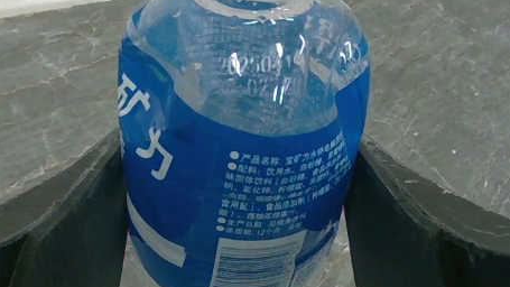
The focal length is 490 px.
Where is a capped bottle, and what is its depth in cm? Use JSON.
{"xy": [241, 147], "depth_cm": 9.4}
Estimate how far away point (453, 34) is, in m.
0.40
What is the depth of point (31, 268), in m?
0.07
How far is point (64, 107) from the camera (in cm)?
30.8
